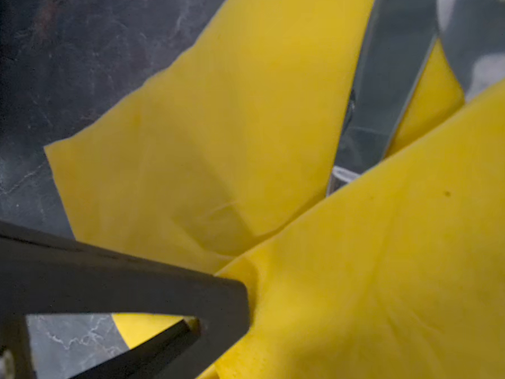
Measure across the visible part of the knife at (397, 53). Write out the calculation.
Real size ~ 1.6 cm
Edges: (362, 45), (426, 61)
Size in pixels = sqrt((426 - 362)**2 + (61 - 45)**2) = 66 px
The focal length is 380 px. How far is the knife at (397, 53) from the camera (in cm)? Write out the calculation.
Distance from the camera = focal length * real size / size in pixels = 380 * 1.6 / 66 = 9.2 cm
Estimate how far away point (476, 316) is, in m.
0.081
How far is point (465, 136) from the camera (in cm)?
7.8
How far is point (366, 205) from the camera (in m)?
0.090
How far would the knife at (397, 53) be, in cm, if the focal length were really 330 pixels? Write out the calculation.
Distance from the camera = focal length * real size / size in pixels = 330 * 1.6 / 66 = 8.0 cm
